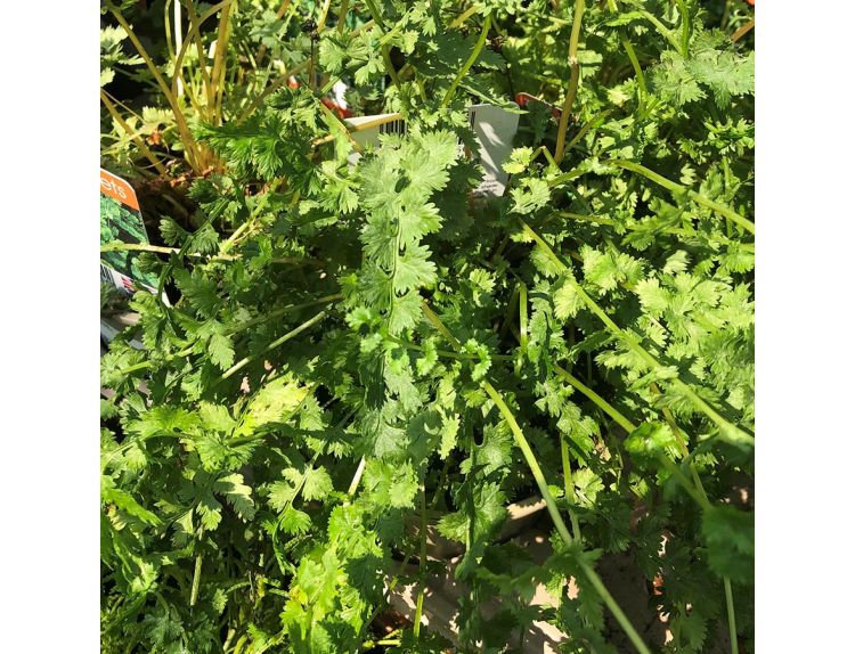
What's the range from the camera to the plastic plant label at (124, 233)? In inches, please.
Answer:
32.7 inches or so.
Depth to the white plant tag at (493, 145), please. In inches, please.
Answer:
Close to 31.8 inches.
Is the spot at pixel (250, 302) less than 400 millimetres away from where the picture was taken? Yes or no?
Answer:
no
